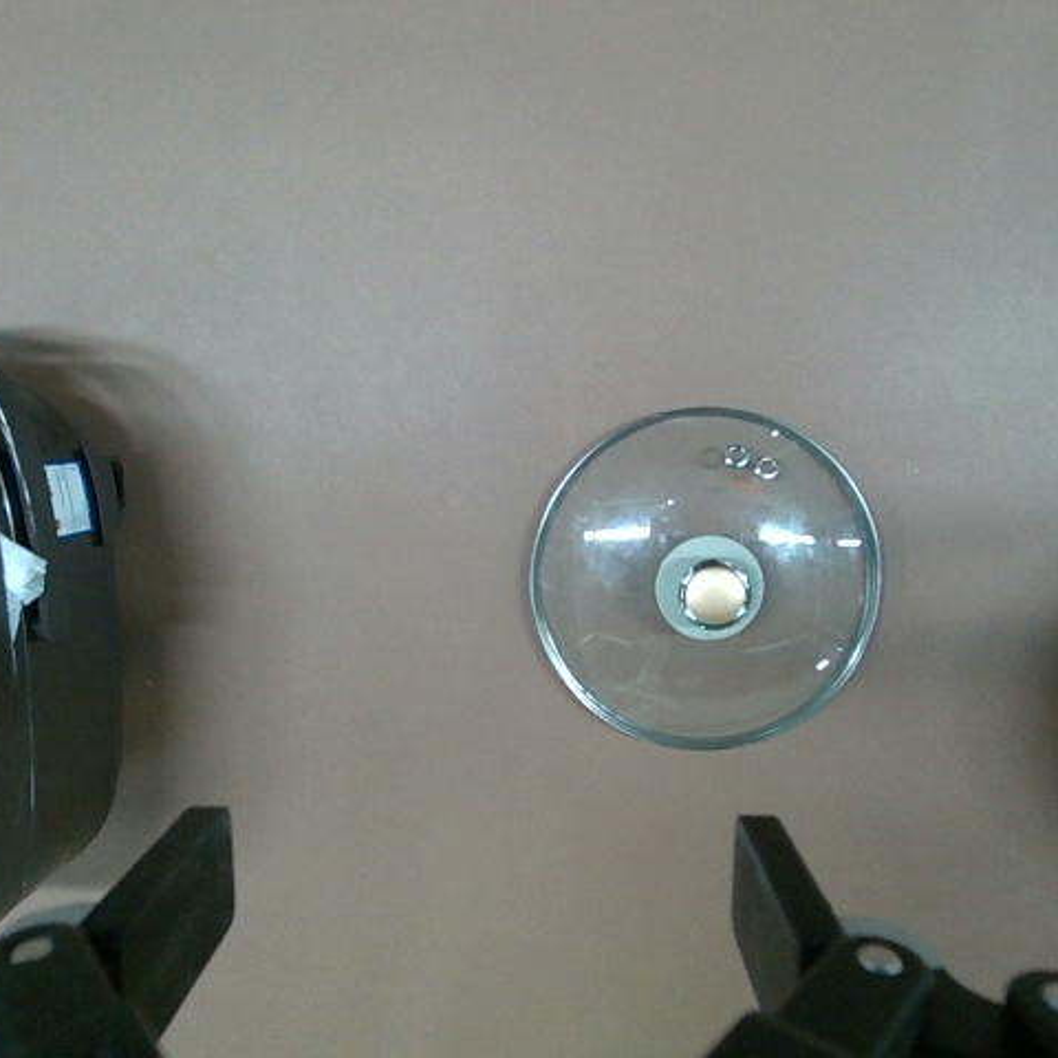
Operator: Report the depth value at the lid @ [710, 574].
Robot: From the lens, the lid @ [710, 574] is about 53.9 cm away.
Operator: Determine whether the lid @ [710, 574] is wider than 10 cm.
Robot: yes
